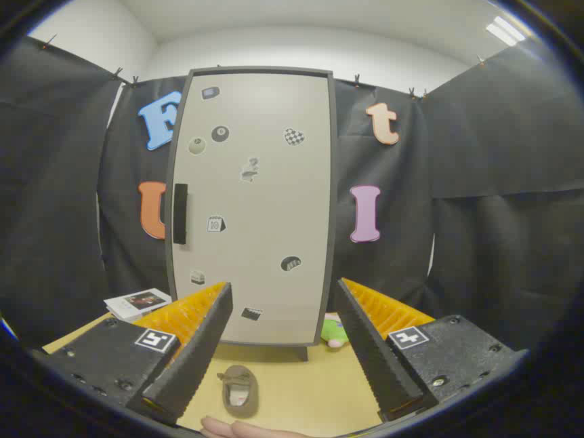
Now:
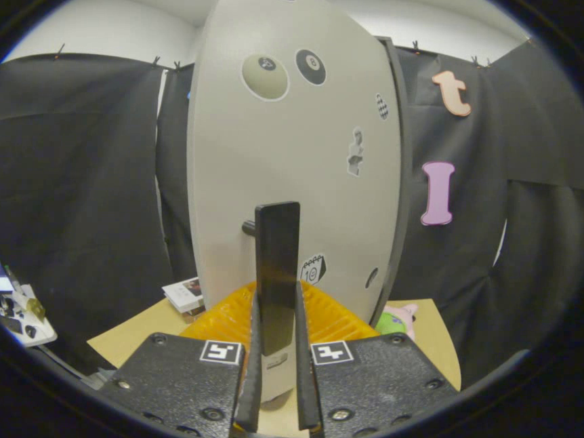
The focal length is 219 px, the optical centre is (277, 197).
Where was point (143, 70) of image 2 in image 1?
[105, 80]
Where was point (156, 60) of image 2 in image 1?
[118, 71]
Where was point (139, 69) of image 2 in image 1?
[102, 77]
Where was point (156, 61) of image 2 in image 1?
[117, 72]
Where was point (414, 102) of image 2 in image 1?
[345, 132]
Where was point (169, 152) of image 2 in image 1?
[116, 163]
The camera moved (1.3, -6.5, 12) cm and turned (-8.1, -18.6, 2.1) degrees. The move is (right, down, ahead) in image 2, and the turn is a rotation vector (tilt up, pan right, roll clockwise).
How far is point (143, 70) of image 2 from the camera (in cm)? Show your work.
In image 1: (105, 80)
Lens distortion: too large to triangulate
Depth ≈ 86.2 cm
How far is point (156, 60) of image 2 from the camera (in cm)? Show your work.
In image 1: (118, 71)
Lens distortion: too large to triangulate
Depth ≈ 91.0 cm
